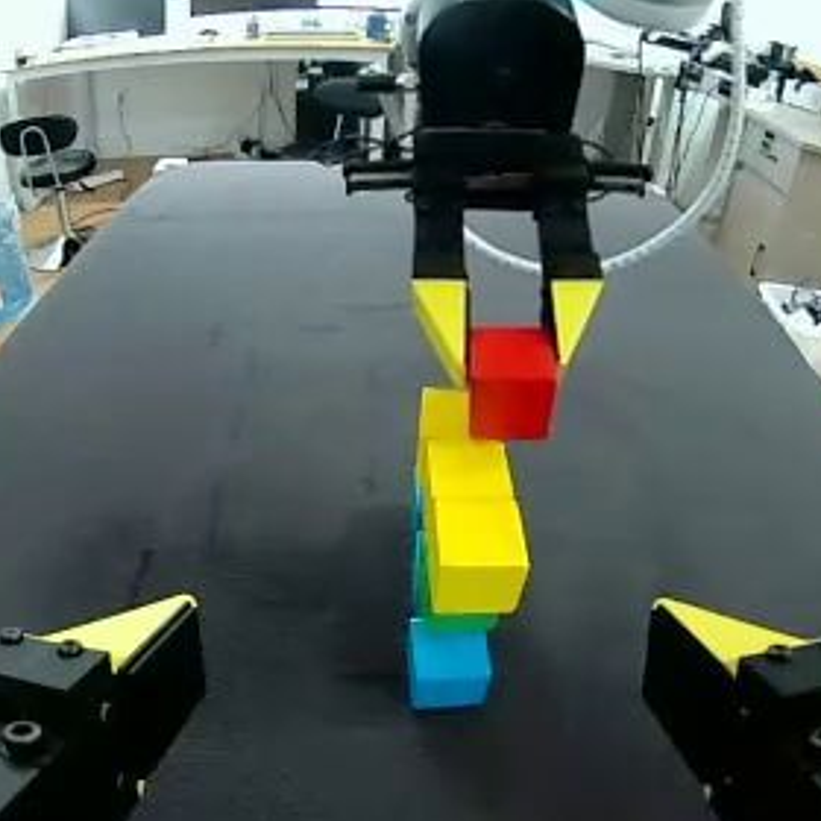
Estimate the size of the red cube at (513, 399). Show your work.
Physical size ≈ 4.0 cm
Edge pixels: (513, 329), (513, 438)
Size in the image = 438 - 329 = 109 px
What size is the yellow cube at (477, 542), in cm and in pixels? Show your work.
Physical size ≈ 4.0 cm
Edge pixels: (477, 499), (477, 611)
Size in the image = 611 - 499 = 112 px
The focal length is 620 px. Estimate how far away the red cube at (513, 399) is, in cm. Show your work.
Distance from the camera = focal length * physical size / size in the image = 620 * 4.0 / 109 = 22.8 cm
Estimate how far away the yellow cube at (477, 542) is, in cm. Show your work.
Distance from the camera = focal length * physical size / size in the image = 620 * 4.0 / 112 = 22.1 cm
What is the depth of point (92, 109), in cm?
290.8
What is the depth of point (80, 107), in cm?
284.1
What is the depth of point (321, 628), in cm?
26.8
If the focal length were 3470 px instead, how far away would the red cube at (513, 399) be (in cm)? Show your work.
Distance from the camera = focal length * physical size / size in the image = 3470 * 4.0 / 109 = 127.3 cm
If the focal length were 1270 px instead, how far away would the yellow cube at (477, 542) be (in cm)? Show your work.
Distance from the camera = focal length * physical size / size in the image = 1270 * 4.0 / 112 = 45.4 cm
